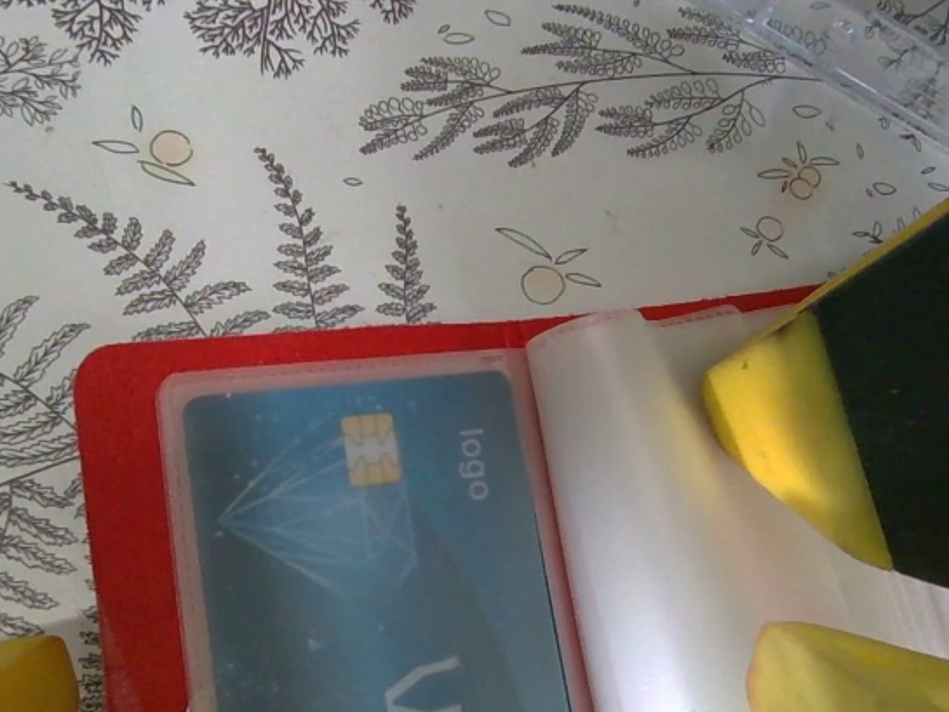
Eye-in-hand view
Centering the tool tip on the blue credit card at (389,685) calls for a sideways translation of 0.3 centimeters left.
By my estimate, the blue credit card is 10.0 centimeters from the camera.
